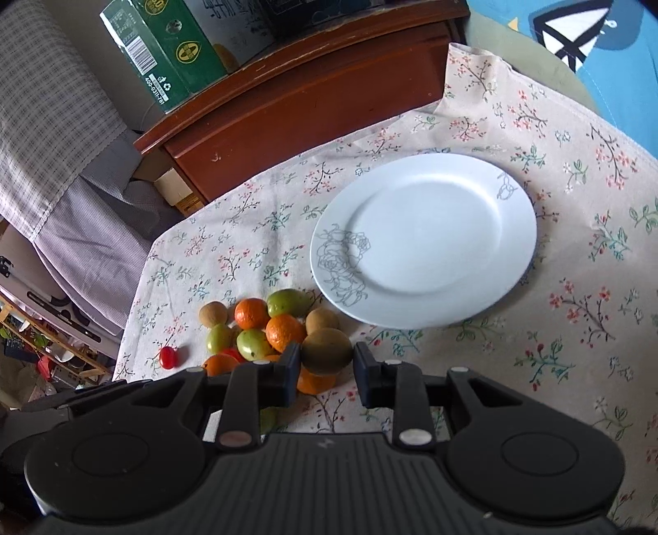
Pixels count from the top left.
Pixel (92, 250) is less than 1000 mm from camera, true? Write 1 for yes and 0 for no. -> 1
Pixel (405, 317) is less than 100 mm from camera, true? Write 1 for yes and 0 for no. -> 0
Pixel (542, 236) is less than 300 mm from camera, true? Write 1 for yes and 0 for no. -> 1
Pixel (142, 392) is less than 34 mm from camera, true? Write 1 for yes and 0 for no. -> 0
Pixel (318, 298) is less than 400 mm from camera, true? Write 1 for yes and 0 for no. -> 1
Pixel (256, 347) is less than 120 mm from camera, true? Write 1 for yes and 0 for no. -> 0
